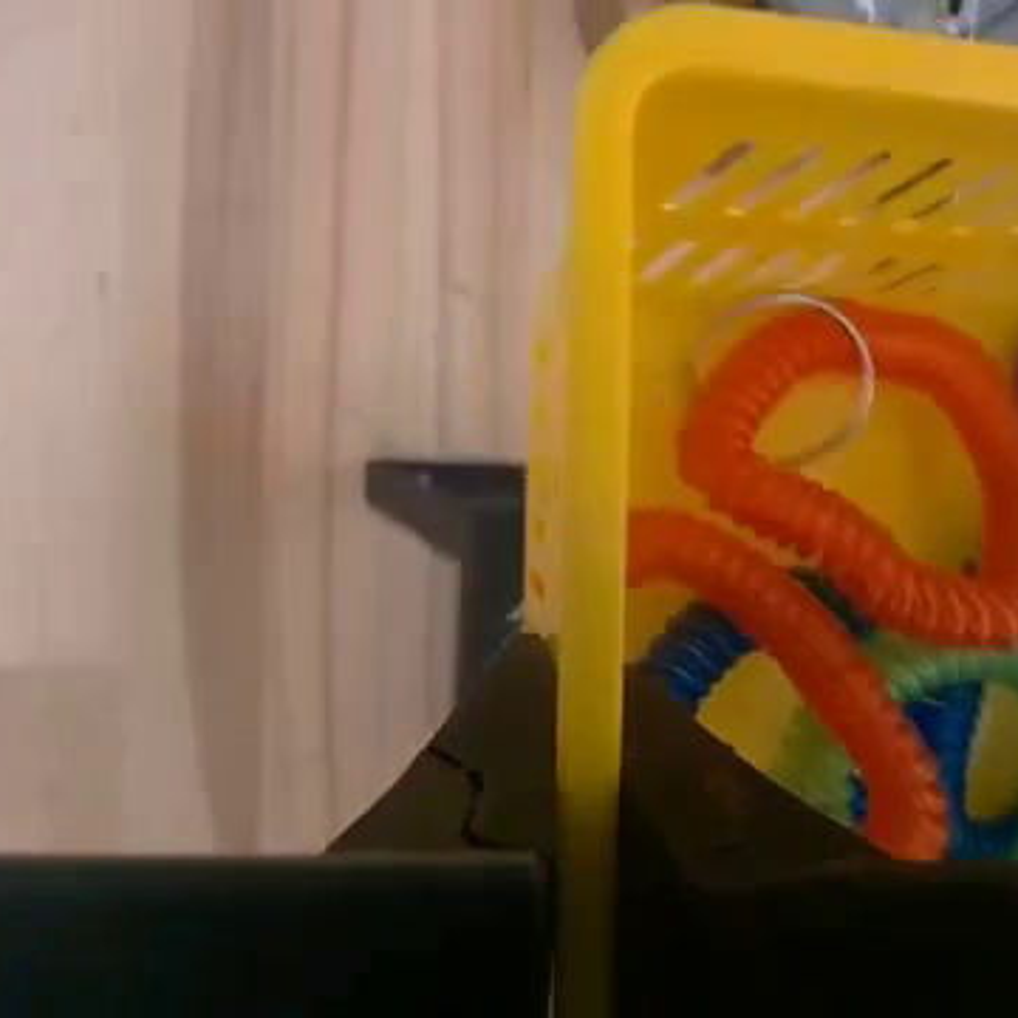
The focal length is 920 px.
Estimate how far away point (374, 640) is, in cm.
33.4
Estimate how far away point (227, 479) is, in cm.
31.0
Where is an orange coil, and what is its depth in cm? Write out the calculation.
Position in the image: (682, 552)
Edge pixels: (649, 510), (946, 829)
Apparent span = √((946 - 649)² + (829 - 510)²) = 436 px
Physical span ≈ 5.8 cm
Distance from the camera = focal length × physical span / apparent span = 920 × 5.8 / 436 = 12.2 cm
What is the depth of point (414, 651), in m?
0.340
